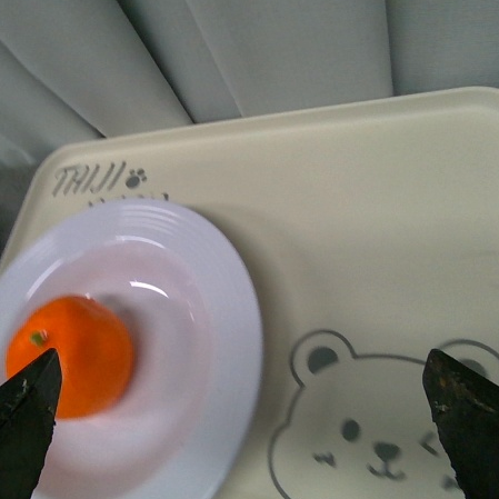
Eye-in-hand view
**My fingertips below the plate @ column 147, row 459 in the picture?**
No

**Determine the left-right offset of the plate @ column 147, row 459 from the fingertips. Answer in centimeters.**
Left 3.7 cm

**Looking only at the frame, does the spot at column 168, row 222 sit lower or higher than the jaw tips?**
Higher

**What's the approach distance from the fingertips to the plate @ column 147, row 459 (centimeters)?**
8.9 cm

